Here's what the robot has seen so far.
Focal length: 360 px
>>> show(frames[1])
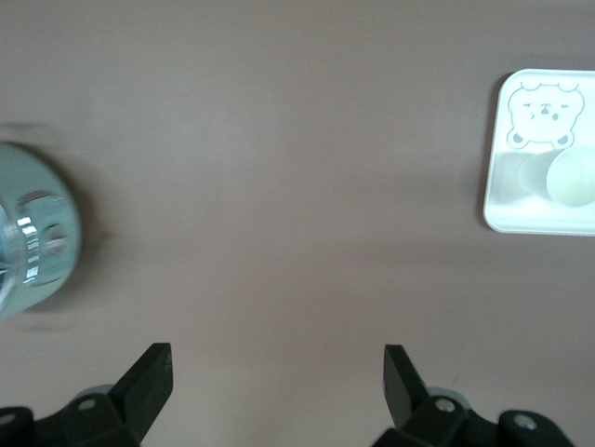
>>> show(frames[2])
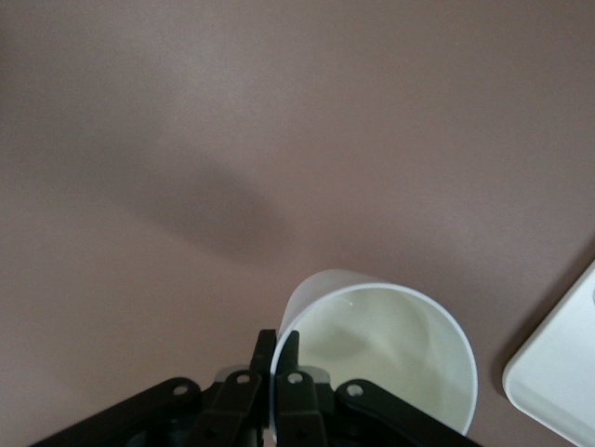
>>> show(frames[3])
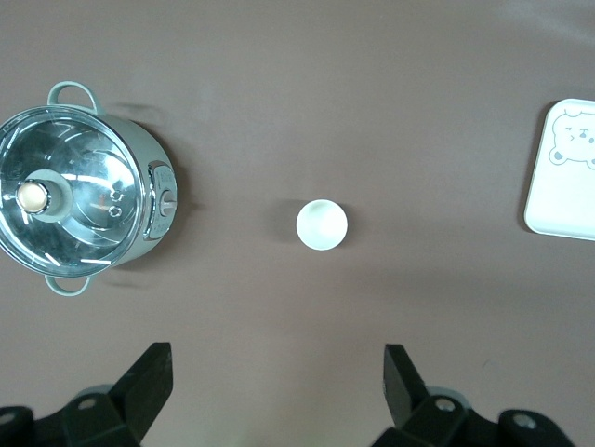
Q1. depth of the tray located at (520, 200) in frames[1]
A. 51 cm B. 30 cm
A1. A. 51 cm

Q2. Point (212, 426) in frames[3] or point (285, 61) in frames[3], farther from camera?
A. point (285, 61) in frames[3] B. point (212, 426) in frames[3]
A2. B. point (212, 426) in frames[3]

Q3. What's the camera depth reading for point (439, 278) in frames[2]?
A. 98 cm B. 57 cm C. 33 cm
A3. C. 33 cm

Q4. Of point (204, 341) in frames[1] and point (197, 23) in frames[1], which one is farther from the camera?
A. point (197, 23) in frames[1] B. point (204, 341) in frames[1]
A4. B. point (204, 341) in frames[1]

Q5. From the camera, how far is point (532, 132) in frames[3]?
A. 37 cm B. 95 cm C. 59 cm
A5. C. 59 cm

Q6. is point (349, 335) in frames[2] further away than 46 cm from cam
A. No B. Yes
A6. A. No

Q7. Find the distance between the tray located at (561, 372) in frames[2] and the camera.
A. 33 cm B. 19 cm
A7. A. 33 cm

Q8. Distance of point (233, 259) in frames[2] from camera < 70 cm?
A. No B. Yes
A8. B. Yes

